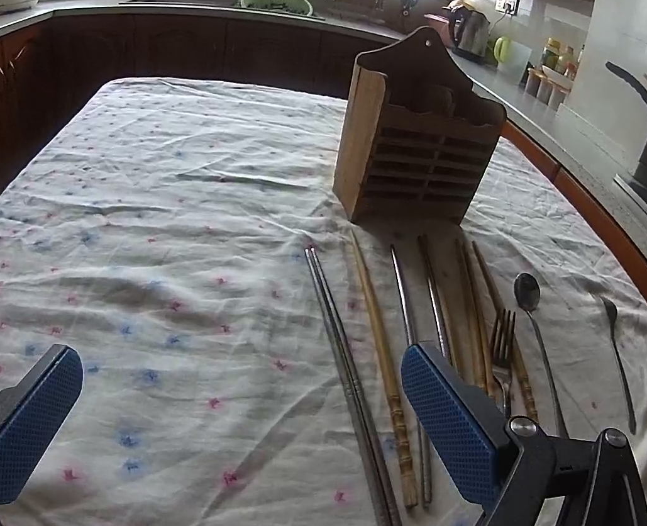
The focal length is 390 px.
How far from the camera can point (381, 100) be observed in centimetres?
29.1

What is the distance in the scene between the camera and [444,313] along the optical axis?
0.297 metres

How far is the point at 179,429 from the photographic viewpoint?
0.181m

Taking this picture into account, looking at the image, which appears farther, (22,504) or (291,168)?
(291,168)

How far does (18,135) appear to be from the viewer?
3.255ft

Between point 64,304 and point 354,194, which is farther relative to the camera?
point 354,194

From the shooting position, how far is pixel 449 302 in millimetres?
313

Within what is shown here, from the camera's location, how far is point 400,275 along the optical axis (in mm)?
319

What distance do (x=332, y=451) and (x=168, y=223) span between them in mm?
216

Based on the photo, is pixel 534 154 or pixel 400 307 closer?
pixel 400 307

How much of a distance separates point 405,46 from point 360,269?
8.46 inches

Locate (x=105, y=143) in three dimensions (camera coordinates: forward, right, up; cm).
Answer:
(37.2, -24.0, 13.4)

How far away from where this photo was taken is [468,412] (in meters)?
0.081

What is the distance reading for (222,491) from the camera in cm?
16.3

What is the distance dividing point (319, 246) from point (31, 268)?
22.9cm

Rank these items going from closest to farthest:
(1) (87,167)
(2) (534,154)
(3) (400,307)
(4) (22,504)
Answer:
(4) (22,504) < (3) (400,307) < (1) (87,167) < (2) (534,154)

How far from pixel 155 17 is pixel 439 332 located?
1408 mm

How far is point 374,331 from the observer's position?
268mm

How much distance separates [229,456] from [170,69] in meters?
1.456

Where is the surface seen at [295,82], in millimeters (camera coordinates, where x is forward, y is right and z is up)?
(1376, -85, 686)

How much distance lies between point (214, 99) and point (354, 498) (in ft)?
1.753

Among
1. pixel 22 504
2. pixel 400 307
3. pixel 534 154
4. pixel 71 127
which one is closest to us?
pixel 22 504

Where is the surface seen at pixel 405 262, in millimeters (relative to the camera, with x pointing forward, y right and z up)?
(336, 72, 0)
